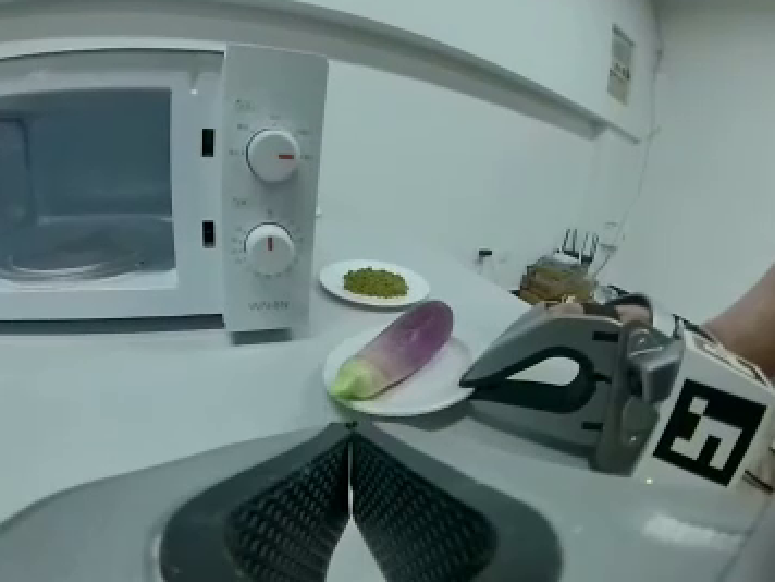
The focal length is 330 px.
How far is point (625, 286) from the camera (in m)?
2.568
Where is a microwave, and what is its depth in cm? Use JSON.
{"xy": [77, 201], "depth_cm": 43.9}
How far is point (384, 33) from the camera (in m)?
1.265
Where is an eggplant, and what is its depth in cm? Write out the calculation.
Location: (399, 343)
Opposite edges: (380, 334), (414, 374)
Size in pixels = √((414 − 380)² + (374 − 334)²) = 52 px
True size ≈ 4.1 cm
Distance from the camera = focal length × true size / size in pixels = 330 × 4.1 / 52 = 26.0 cm
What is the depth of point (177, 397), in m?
0.225
